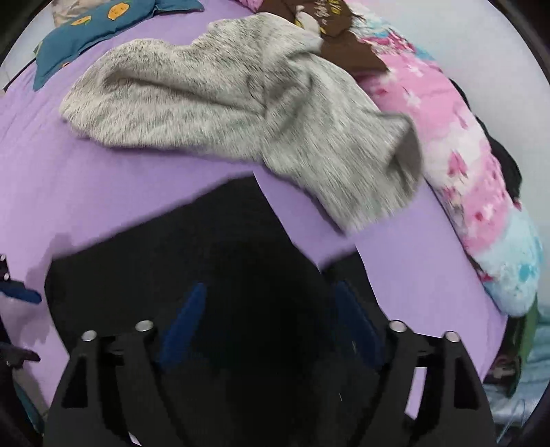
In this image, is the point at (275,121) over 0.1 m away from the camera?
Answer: Yes
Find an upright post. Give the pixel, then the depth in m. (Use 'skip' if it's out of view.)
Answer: skip
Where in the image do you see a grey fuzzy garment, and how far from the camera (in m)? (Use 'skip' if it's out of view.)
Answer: (223,89), 0.234 m
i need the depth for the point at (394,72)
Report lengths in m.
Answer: Approximately 0.345 m
